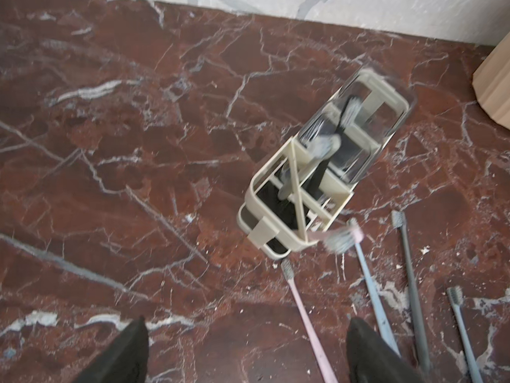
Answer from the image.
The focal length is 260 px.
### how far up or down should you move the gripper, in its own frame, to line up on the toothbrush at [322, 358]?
Shift 20.9 cm down.

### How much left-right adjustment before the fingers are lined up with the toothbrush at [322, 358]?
For the toothbrush at [322, 358]: 8.8 cm right.

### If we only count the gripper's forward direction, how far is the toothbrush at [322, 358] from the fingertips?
The toothbrush at [322, 358]: 11.6 cm.

